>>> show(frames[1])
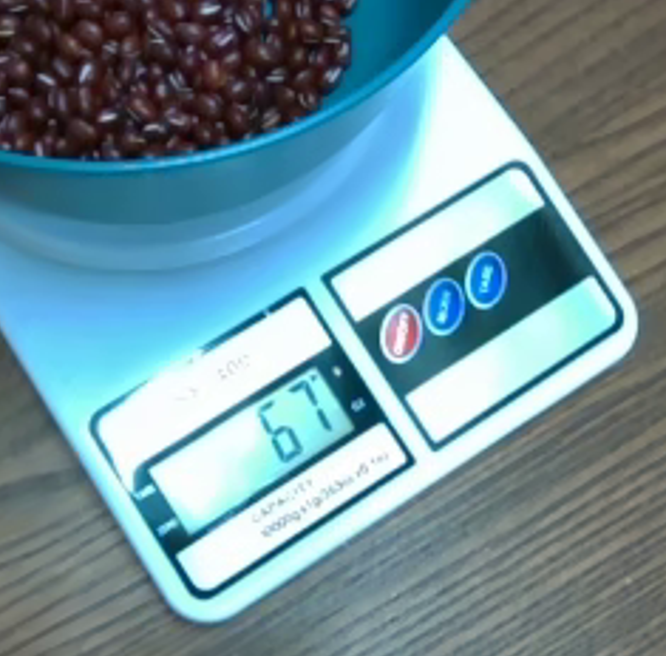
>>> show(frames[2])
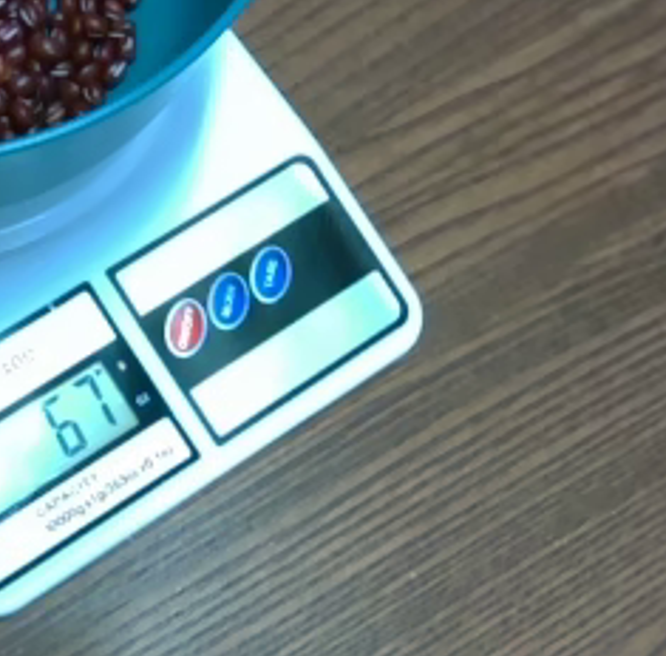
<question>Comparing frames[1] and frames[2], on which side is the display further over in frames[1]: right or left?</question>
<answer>right</answer>
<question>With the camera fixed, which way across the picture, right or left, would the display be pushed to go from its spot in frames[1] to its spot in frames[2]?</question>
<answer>left</answer>
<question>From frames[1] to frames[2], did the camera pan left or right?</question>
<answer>right</answer>
